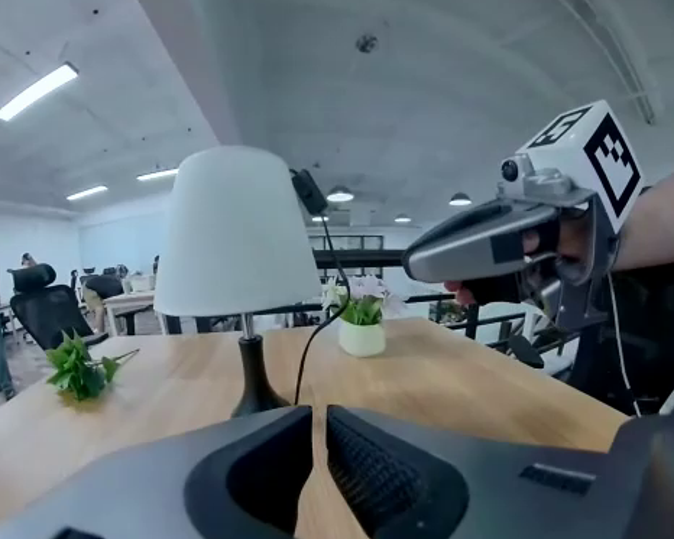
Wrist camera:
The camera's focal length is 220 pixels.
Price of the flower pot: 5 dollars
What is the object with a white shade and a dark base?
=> It is a table lamp.
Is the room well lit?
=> Yes, the room is brightly lit enough to see the objects on the table clearly.
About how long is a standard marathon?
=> A standard marathon is about 42.2 kilometres long.
What's the distance to pixel (253,259) from the camera position in inches? Tell me briefly.
=> Measured from the camera, pixel (253,259) is 8.0 inches away.
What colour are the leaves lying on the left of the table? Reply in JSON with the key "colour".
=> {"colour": "green"}
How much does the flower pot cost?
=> 5 dollars
